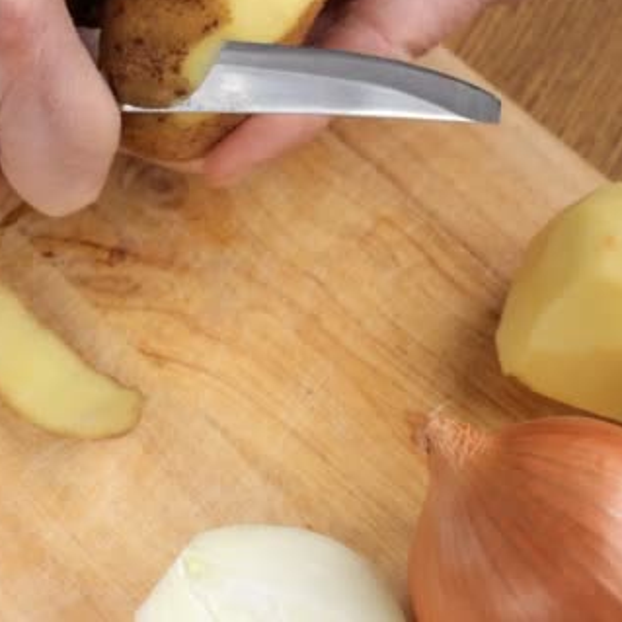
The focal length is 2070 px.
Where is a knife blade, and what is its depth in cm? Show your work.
Position in the image: (322, 84)
Opposite edges: (92, 53), (498, 100)
Size in pixels = √((498 - 92)² + (100 - 53)²) = 409 px
Real size ≈ 10.5 cm
Distance = focal length × real size / size in pixels = 2070 × 10.5 / 409 = 53.1 cm
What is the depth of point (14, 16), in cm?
48.6
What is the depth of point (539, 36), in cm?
64.7
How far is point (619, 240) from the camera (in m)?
0.536
